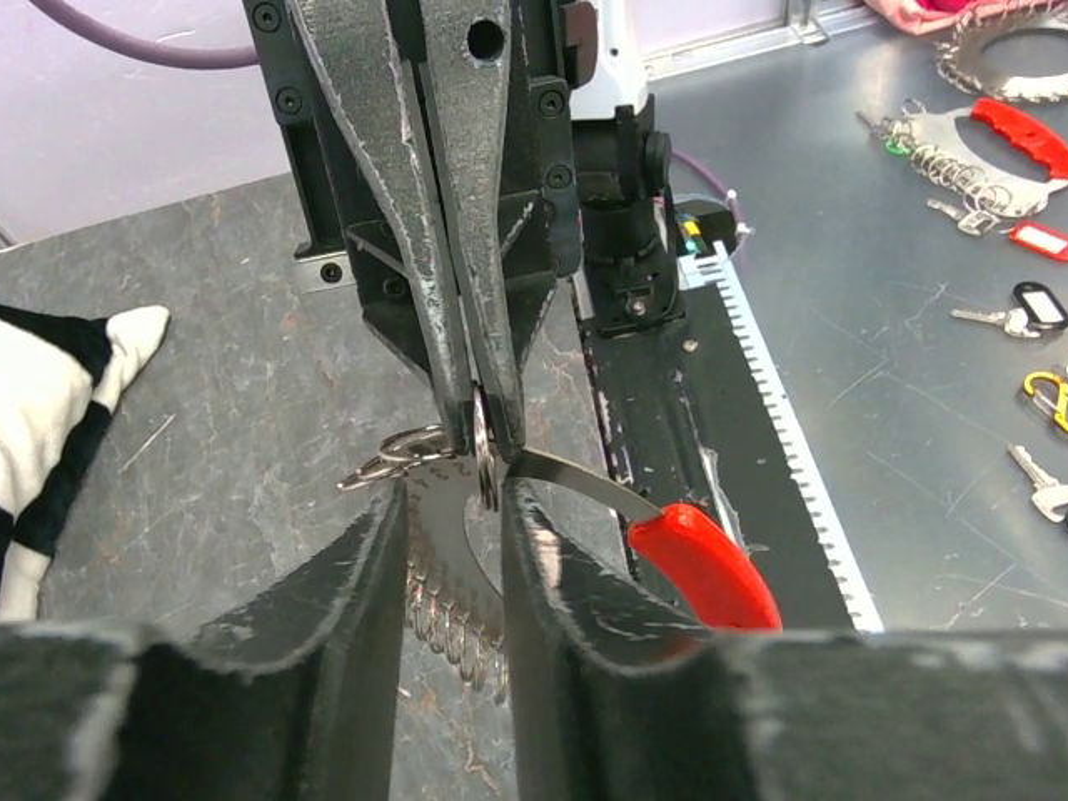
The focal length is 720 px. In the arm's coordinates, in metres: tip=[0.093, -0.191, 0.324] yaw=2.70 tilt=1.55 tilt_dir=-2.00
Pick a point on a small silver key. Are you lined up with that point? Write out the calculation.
Small silver key: at (1055, 496)
Where the gripper would land if it went straight down: (450, 492)
Offset right in the picture ≈ 0.275 m
Offset up in the picture ≈ 0.136 m
Picture right, in the arm's axes = (cos(yaw), sin(yaw)) = (cos(2.70), sin(2.70)) = (-0.904, 0.427)
Picture up, in the arm's axes = (-sin(yaw), cos(yaw)) = (-0.427, -0.904)
Move = offset right · picture right + offset up · picture up = 0.275 · (-0.904, 0.427) + 0.136 · (-0.427, -0.904) = (-0.307, -0.006) m
Target = tip + move = (0.093, -0.191) + (-0.307, -0.006) = (-0.214, -0.197) m
Length of the move = √((-0.307)² + (-0.006)²) = 0.307 m
Lined up (within 0.02 m)? 0.307 ≥ 0.02, so no
